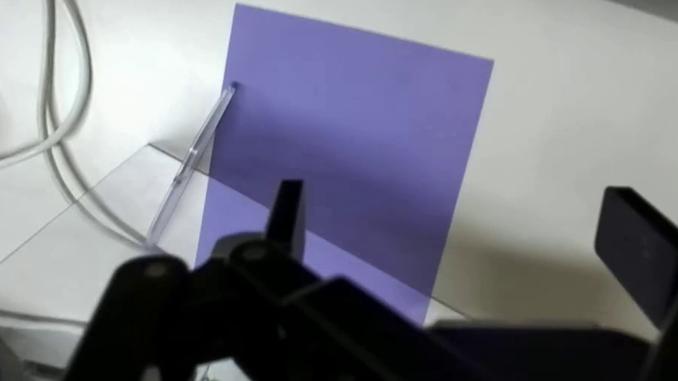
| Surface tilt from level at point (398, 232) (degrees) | 0° |
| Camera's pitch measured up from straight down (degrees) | 20° |
